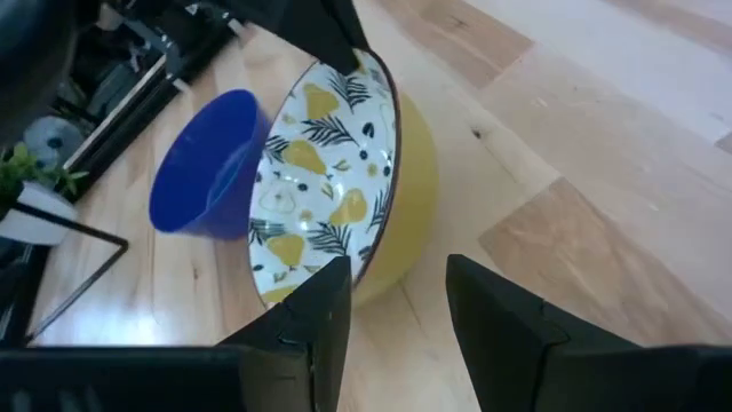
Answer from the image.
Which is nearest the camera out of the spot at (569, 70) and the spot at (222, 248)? the spot at (569, 70)
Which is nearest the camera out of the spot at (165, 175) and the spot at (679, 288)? the spot at (679, 288)
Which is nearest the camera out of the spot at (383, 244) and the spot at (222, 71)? the spot at (383, 244)
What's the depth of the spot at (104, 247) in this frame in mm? approximately 418 mm
